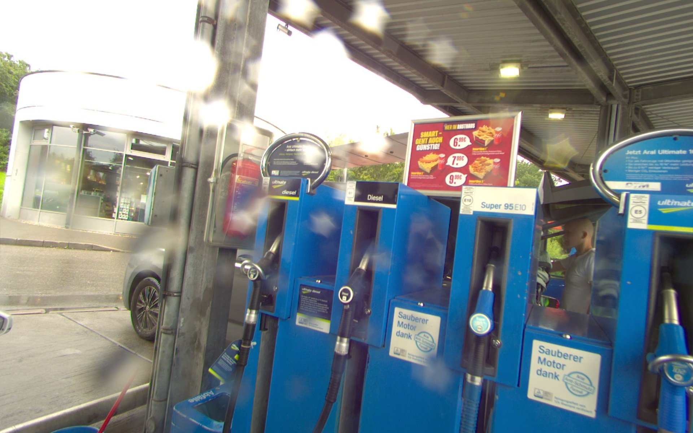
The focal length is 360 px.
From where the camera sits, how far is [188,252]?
3659 millimetres

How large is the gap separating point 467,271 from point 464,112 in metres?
1.25

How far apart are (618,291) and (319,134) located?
1254 mm

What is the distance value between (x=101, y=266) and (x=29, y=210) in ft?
30.1

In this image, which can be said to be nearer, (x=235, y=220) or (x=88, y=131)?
(x=235, y=220)

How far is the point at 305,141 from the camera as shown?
148 cm

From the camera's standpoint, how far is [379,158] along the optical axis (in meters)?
14.9

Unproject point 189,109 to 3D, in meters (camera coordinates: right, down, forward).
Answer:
(-0.96, -0.68, 2.15)

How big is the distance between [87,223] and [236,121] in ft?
46.5

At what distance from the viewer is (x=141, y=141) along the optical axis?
565 inches

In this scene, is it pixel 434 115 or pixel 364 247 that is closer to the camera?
pixel 434 115

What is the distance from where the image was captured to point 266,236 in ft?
6.30

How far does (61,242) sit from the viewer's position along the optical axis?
9.19m

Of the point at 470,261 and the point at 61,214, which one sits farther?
the point at 61,214

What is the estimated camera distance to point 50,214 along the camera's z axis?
1309 centimetres

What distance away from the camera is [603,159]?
734 centimetres

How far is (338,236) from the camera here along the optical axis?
1.54 m

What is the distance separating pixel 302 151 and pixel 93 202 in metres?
15.3

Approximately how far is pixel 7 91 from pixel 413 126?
44.5m

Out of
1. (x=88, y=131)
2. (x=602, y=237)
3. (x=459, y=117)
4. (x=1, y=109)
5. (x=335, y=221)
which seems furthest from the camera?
(x=1, y=109)

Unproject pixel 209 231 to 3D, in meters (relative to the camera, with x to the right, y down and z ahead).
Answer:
(-0.77, 0.03, 1.98)

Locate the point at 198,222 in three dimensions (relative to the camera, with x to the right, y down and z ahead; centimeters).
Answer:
(-83, -2, 198)

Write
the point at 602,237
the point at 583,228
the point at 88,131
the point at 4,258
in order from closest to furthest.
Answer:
the point at 602,237, the point at 583,228, the point at 4,258, the point at 88,131
